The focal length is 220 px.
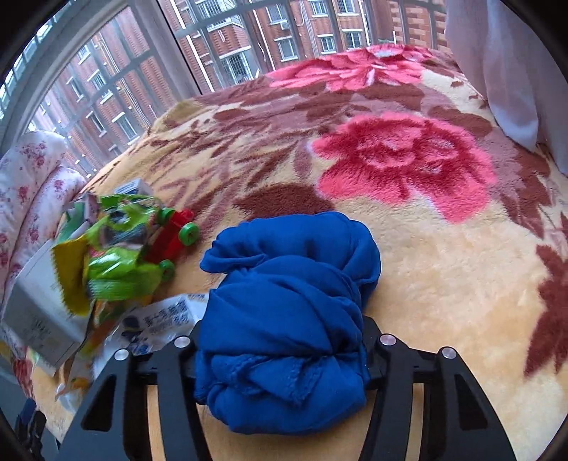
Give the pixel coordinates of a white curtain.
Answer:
[515,71]

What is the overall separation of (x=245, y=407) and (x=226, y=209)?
0.164m

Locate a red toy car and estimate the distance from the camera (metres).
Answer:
(174, 231), 0.173 metres

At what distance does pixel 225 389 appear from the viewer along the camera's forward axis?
2.42 inches

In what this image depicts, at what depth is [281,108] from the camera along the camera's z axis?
0.279 metres

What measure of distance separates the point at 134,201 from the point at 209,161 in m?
0.119

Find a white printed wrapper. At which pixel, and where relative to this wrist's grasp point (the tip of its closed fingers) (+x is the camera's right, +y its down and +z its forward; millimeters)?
[167, 319], offset (-79, 12, -7)

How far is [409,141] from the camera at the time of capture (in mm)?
179

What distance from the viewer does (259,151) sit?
8.86 inches

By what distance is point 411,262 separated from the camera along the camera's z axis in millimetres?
125

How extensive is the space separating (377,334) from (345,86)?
360mm

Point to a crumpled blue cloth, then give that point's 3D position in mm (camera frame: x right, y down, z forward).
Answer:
(291, 312), at (2, 22, 71)

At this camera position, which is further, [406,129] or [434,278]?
[406,129]

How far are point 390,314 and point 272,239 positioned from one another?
0.258ft

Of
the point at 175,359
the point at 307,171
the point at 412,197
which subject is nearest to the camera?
the point at 175,359

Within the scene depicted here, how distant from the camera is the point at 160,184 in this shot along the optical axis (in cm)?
25.0

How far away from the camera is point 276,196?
0.183 meters

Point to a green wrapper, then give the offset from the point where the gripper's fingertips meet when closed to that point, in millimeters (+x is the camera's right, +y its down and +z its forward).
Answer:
[117, 255], offset (-98, -31, -31)

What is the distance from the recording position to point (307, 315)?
2.79 inches

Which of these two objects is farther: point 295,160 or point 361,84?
point 361,84

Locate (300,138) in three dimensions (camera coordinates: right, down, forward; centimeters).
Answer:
(1.6, -11.9, 22.0)

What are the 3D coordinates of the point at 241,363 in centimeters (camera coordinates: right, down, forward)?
(-1.4, 3.8, 6.2)
